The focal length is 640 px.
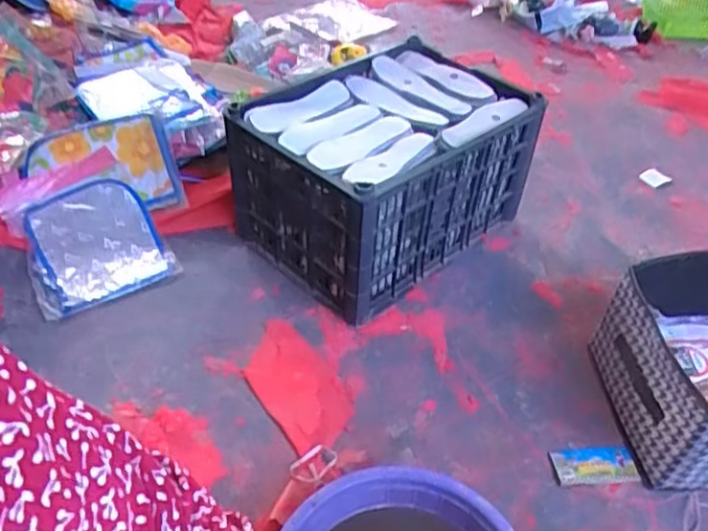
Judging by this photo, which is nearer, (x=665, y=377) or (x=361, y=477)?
(x=361, y=477)

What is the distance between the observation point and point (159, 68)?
1628mm

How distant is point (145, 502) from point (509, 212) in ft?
3.751

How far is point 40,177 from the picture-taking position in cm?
131.6

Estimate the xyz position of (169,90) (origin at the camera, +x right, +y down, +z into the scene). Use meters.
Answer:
(-0.421, -0.400, 1.491)

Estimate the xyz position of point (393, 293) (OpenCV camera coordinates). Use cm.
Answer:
(7.2, 5.2, 117.6)

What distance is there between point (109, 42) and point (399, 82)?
3.057ft

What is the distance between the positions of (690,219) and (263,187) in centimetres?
93.2

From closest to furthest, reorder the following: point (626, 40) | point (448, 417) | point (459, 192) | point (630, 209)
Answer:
point (448, 417)
point (459, 192)
point (630, 209)
point (626, 40)

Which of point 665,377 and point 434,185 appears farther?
point 434,185

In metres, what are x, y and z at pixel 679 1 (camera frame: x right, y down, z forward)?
(1.173, -0.951, 2.267)

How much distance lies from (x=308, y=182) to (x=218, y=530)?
745mm

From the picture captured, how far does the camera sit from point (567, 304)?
47.00 inches

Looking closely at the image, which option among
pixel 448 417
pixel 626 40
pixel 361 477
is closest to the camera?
pixel 361 477

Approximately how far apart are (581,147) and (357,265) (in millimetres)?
819

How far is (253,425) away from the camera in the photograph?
0.974 meters

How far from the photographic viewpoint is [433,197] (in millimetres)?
1077

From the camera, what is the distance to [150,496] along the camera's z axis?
0.951 feet

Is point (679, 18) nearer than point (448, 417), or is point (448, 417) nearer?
point (448, 417)

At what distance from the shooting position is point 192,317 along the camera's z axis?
3.697 ft

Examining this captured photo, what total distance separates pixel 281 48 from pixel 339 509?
1301 millimetres

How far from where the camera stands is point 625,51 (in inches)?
78.70

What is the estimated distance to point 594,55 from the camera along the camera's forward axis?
77.08 inches
